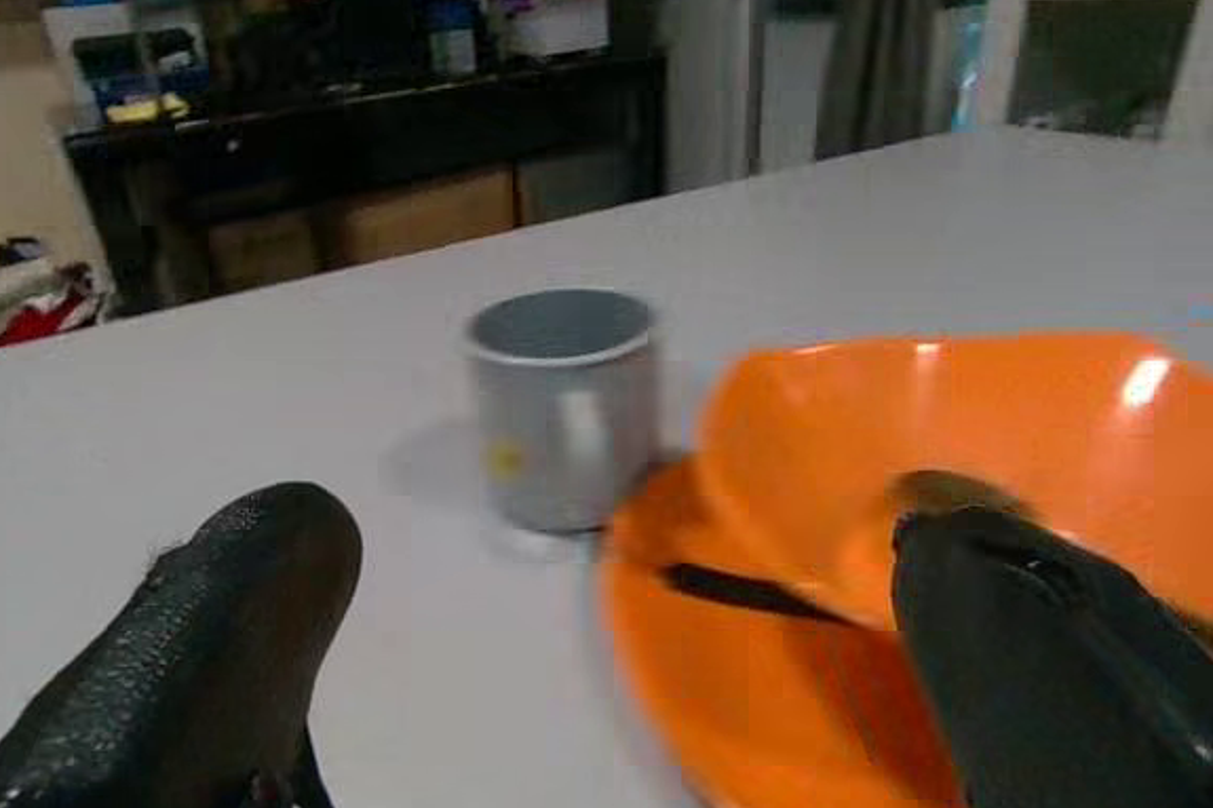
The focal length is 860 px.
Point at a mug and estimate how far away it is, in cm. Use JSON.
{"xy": [549, 473], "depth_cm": 32.2}
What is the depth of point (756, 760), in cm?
23.1
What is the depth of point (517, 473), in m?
0.331
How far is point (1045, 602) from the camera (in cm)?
7.4
